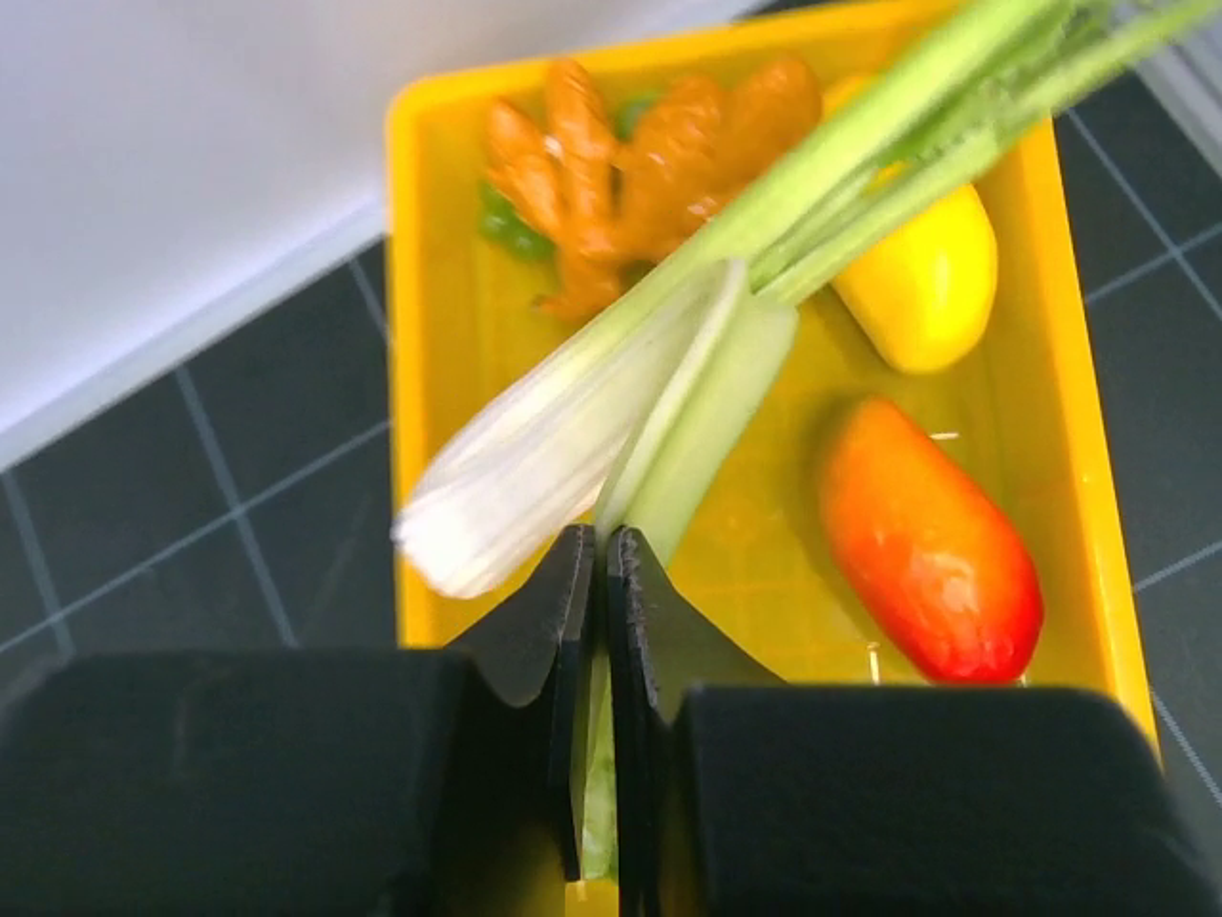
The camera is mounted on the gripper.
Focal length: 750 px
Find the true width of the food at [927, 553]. around 2.2 in
